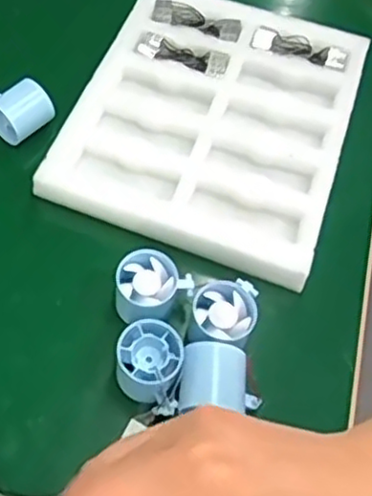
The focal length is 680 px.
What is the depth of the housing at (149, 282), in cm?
61.5
